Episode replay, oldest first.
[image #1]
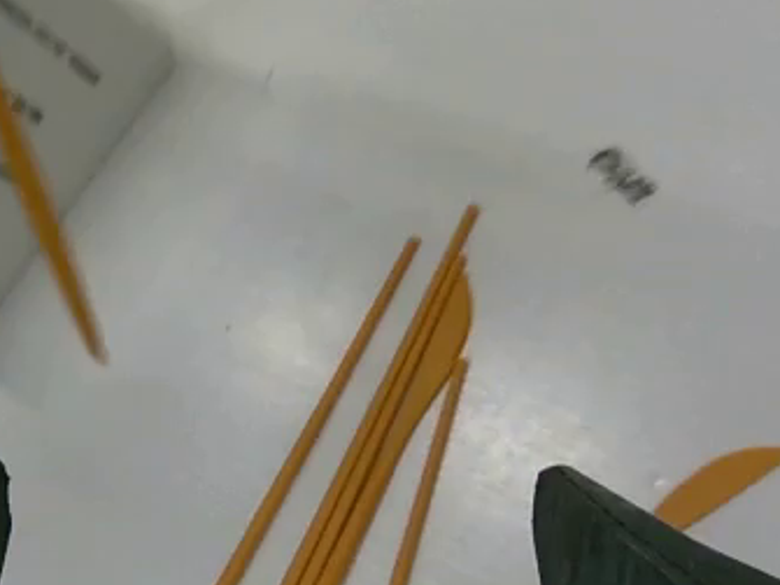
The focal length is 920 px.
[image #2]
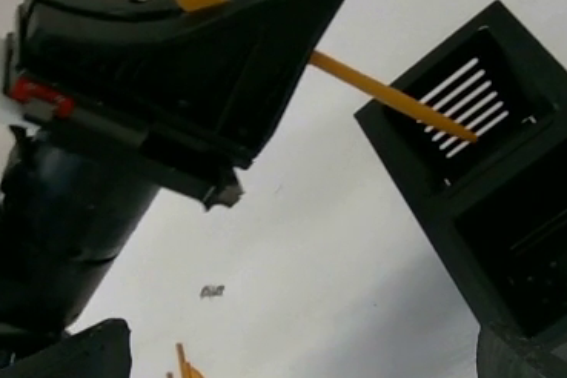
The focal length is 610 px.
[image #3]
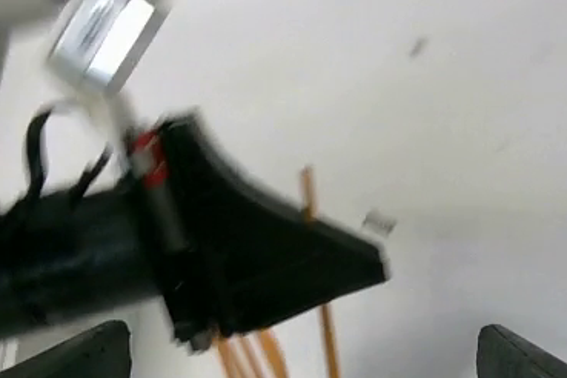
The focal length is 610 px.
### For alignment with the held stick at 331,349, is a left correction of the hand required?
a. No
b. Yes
a. No

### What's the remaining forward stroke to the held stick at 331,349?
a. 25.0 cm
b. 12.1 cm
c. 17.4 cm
c. 17.4 cm

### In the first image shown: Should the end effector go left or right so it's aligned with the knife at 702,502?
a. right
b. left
a. right

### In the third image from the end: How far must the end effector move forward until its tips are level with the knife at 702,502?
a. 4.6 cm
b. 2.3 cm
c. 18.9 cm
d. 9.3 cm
d. 9.3 cm

